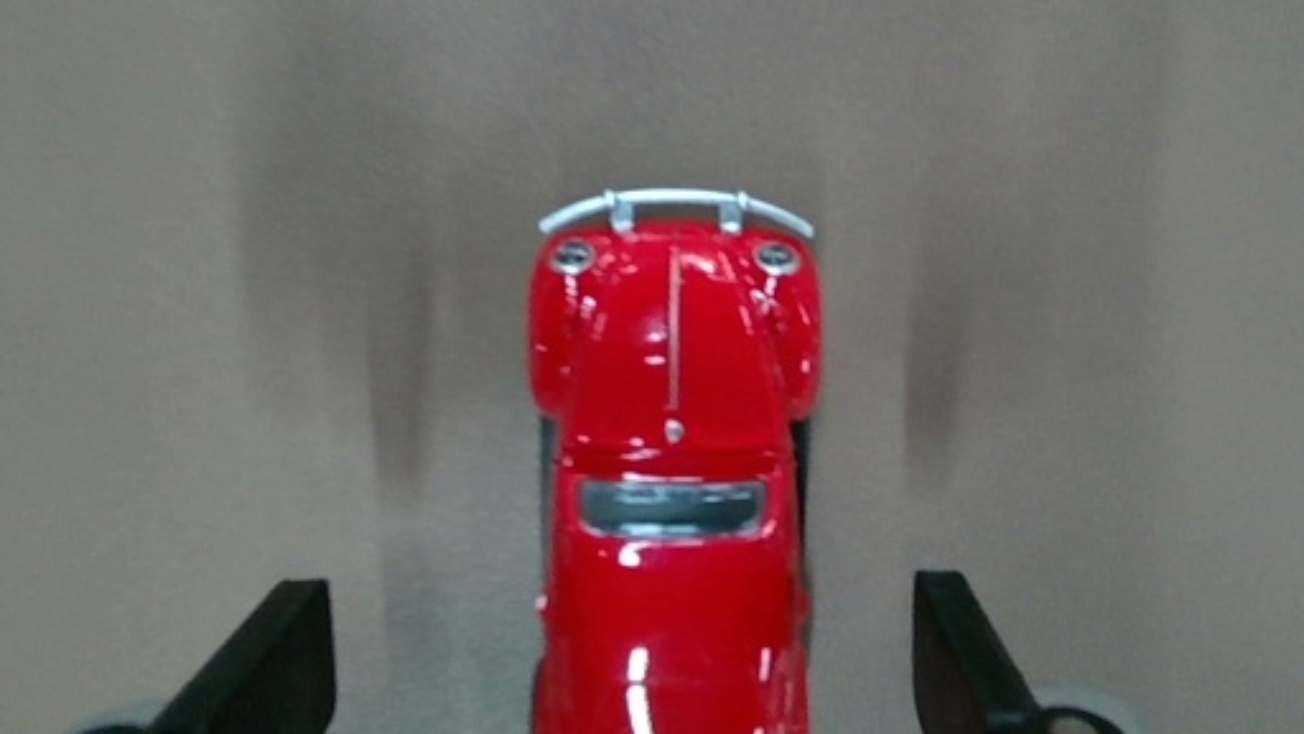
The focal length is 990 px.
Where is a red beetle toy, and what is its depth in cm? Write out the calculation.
Pixel: (668, 518)
Endpoints: (543, 504), (803, 504)
Span in pixels = 803 - 543 = 260 px
Real span ~ 3.7 cm
Distance = focal length * real span / span in pixels = 990 * 3.7 / 260 = 14.1 cm
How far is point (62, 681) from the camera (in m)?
0.172
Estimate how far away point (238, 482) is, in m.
0.168
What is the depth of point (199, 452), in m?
0.167
